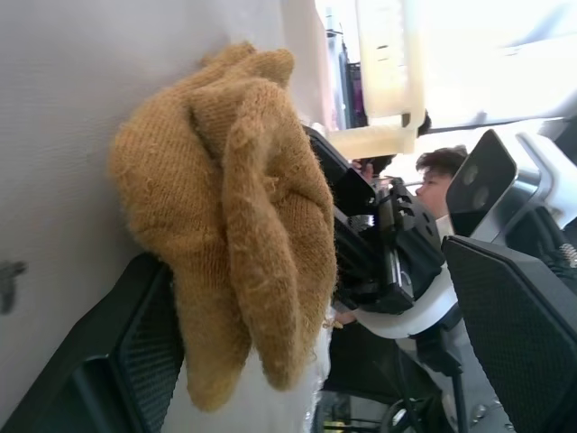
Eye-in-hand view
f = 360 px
> Tell me if pixel (445,383) is farther away than pixel (104,294).
Options: No | Yes
Yes
> Tell me if pixel (20,328) is farther away than pixel (283,70).
Options: No | Yes
No
> Tell me if pixel (537,245) is farther away than pixel (96,135).
Options: Yes | No
Yes
> What distance is there between pixel (104,294) and pixel (20,328)?
Options: 1.6 centimetres | 2.6 centimetres
1.6 centimetres
> camera to pixel (244,133) distance pls
Options: 18.9 centimetres | 6.7 centimetres | 9.4 centimetres | 13.3 centimetres
6.7 centimetres
